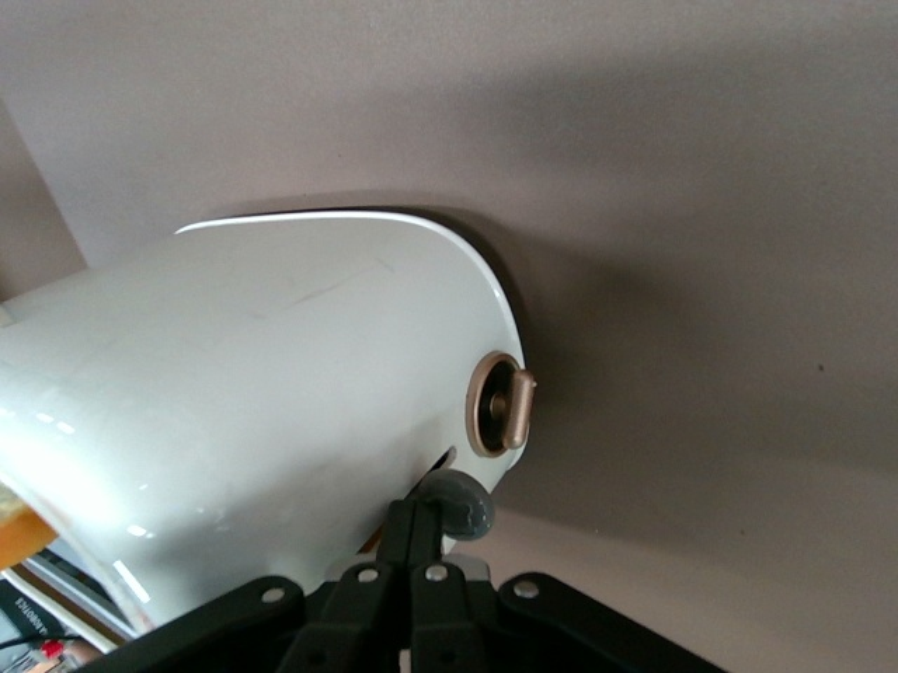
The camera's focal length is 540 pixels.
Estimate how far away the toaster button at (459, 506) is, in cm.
15.9
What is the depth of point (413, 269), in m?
0.192
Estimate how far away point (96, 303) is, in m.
0.169
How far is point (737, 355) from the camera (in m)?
0.190
